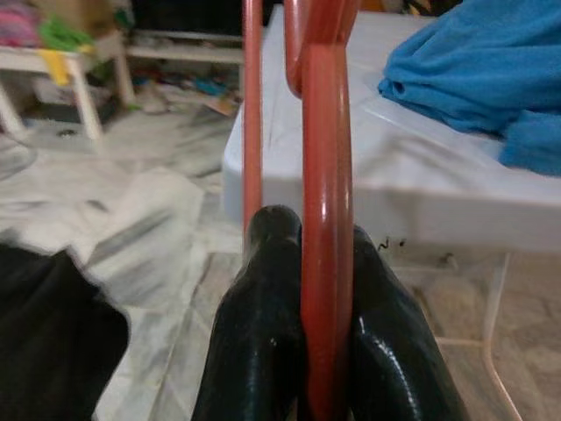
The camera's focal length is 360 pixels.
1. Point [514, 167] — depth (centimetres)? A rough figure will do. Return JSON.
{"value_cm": 23}
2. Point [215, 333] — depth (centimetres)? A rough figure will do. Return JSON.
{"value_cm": 6}
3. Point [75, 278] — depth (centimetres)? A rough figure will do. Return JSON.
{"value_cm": 27}
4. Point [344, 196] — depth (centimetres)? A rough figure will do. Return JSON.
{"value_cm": 6}
